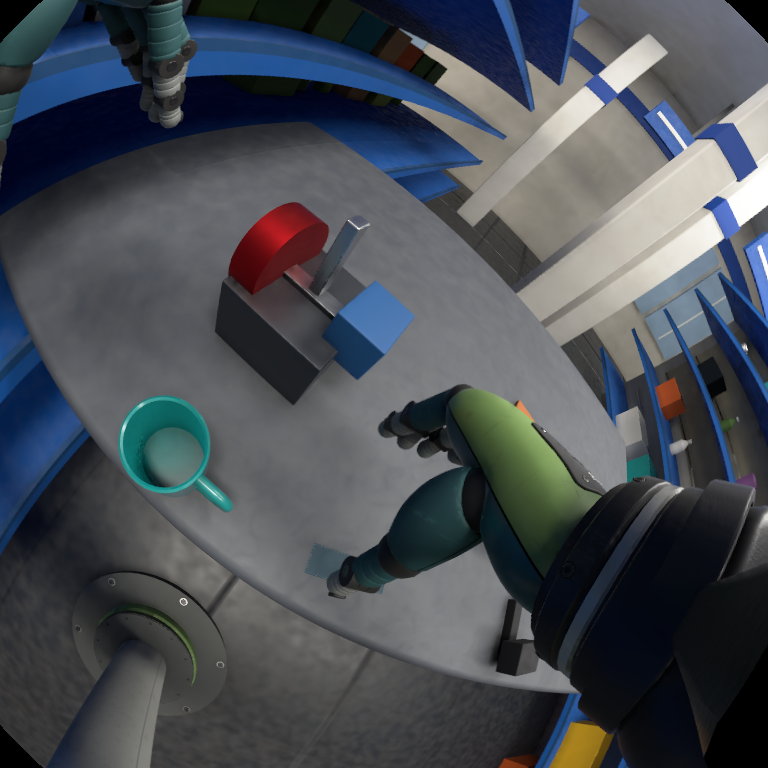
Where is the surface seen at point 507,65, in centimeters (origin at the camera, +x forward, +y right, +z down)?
(83.1, 59.5, -153.6)

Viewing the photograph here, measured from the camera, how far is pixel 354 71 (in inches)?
14.39

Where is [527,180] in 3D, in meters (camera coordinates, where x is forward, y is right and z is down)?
(3.422, 2.048, -2.904)

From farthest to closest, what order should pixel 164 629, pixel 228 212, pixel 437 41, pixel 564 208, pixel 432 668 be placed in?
pixel 564 208
pixel 437 41
pixel 164 629
pixel 228 212
pixel 432 668

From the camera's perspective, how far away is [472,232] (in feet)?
9.868

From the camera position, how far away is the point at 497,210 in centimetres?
394.5

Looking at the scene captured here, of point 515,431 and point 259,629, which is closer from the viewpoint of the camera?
point 515,431

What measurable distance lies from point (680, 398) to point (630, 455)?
26.34 inches

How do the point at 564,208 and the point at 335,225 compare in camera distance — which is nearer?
the point at 335,225

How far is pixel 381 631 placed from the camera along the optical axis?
270 millimetres

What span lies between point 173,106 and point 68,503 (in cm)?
116.5

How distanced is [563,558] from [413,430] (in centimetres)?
13.0

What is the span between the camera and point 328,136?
27.64 inches

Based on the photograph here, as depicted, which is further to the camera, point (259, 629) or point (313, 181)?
point (259, 629)

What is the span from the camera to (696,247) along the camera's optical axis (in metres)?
1.387

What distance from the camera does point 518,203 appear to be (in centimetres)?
371.9

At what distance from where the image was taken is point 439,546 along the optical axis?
0.093 m

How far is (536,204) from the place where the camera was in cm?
359.6

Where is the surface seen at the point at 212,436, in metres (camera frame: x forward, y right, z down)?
(0.276, -0.173, 0.053)

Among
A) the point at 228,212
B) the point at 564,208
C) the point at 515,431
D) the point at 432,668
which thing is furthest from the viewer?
the point at 564,208

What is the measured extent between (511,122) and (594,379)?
12.074ft

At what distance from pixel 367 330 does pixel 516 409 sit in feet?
0.559

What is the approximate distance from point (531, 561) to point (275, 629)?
1144 millimetres
